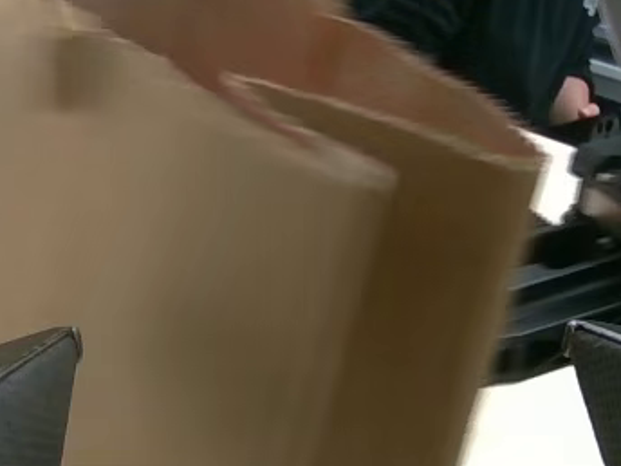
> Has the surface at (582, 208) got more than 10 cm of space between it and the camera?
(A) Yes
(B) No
(A) Yes
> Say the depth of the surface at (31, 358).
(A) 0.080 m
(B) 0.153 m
(A) 0.080 m
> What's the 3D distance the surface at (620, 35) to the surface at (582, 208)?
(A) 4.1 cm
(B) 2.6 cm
(A) 4.1 cm
